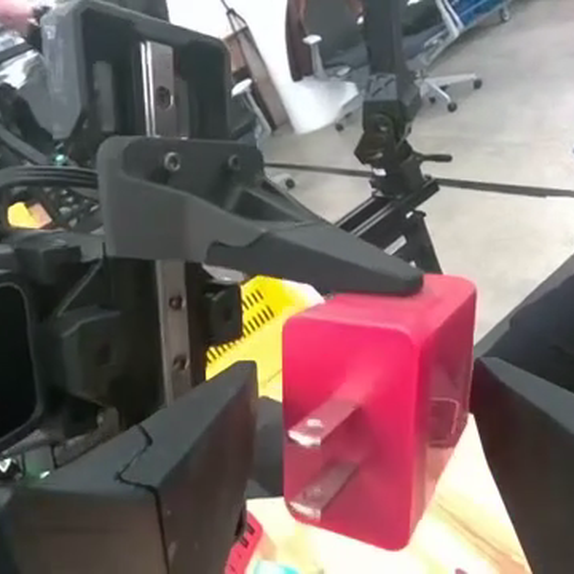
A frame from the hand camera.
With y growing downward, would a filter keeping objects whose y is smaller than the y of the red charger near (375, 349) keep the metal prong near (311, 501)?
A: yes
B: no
B
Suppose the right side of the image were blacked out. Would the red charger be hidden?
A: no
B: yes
B
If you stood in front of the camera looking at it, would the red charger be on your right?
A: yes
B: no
B
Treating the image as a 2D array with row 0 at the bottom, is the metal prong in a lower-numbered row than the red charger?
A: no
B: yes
B
